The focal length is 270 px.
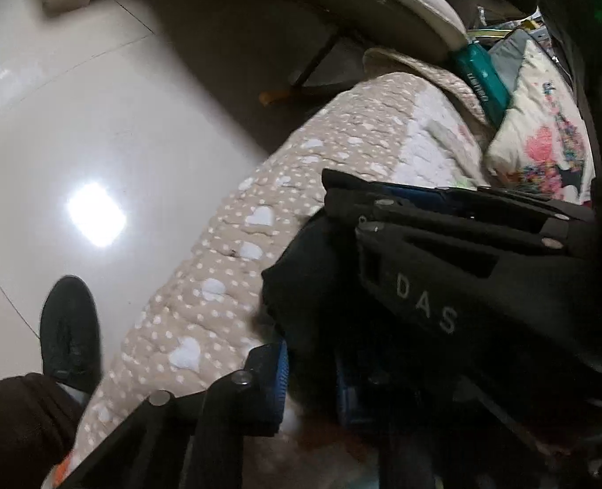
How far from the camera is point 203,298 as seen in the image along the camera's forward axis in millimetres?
134

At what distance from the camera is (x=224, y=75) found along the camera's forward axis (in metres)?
0.564

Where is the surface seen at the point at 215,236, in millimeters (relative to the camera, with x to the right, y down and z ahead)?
(-51, -5, 157)

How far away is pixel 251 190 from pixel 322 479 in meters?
0.186

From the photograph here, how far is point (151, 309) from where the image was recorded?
0.129 metres

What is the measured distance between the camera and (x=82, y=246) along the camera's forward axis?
0.337 meters

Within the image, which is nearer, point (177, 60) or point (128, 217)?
point (128, 217)

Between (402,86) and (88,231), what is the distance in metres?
0.520

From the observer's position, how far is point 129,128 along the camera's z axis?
0.412 metres

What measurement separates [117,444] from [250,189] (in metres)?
0.171

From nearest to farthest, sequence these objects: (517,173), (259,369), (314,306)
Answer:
(259,369) → (314,306) → (517,173)

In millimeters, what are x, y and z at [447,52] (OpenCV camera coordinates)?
(258, -350, 347)

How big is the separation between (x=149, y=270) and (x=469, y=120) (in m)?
0.627

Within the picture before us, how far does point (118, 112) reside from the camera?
0.401 meters

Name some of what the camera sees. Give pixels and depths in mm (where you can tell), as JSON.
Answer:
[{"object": "black pants", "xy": [302, 274]}, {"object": "heart-patterned quilt", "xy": [222, 265], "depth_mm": 146}, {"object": "printed pillow", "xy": [545, 140]}]

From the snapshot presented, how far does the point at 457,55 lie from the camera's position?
0.348 metres

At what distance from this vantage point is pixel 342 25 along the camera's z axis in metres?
0.433

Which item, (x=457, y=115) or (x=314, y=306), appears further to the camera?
(x=457, y=115)
